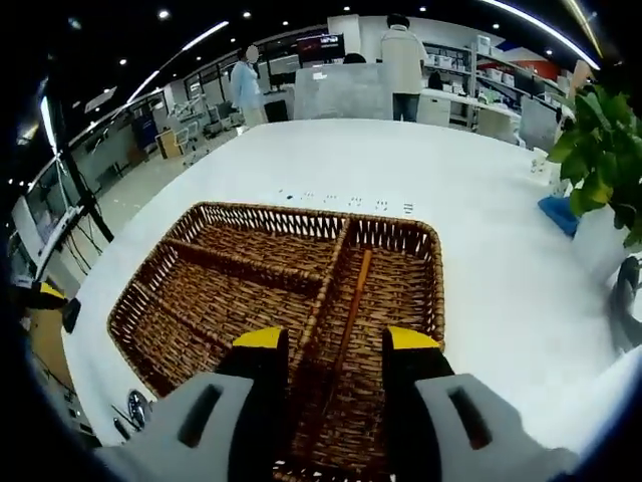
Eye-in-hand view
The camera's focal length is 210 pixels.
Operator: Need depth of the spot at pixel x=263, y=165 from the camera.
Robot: 49.0 centimeters
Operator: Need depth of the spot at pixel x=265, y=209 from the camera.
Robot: 25.8 centimeters
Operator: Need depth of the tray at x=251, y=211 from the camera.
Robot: 26.8 centimeters
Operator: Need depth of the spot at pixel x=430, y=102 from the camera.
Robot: 181.7 centimeters
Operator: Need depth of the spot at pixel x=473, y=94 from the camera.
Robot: 272.4 centimeters
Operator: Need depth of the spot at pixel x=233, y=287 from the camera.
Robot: 22.5 centimeters
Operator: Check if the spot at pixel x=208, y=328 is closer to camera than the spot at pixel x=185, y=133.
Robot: yes
